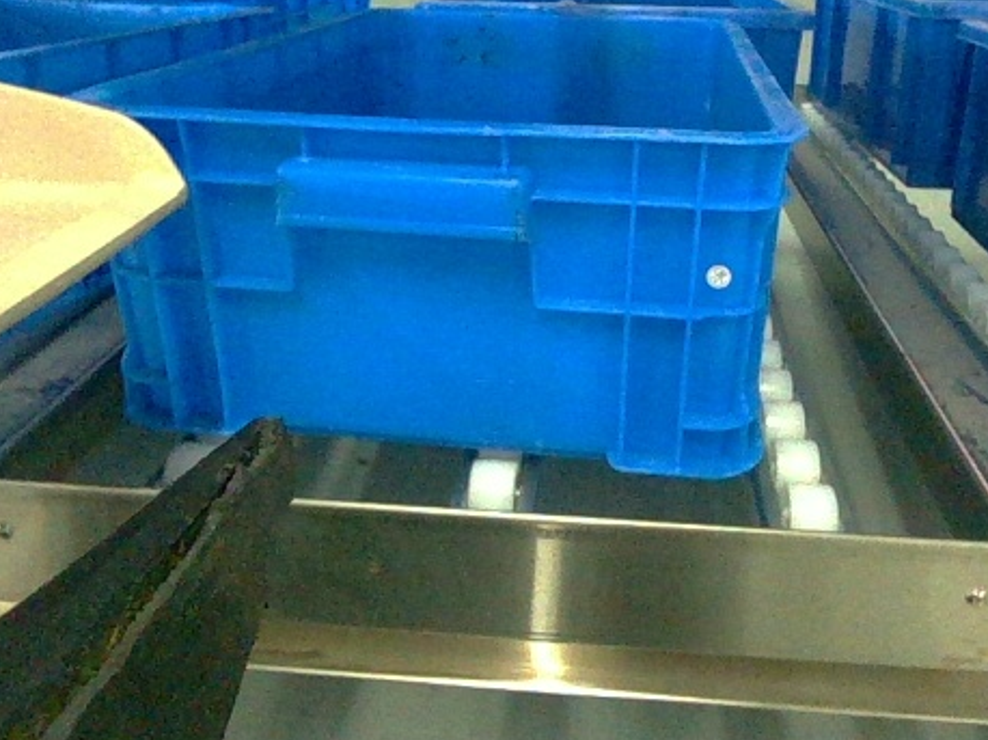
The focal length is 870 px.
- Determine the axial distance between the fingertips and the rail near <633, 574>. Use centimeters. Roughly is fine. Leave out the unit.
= 17
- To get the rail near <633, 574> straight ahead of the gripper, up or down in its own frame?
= down
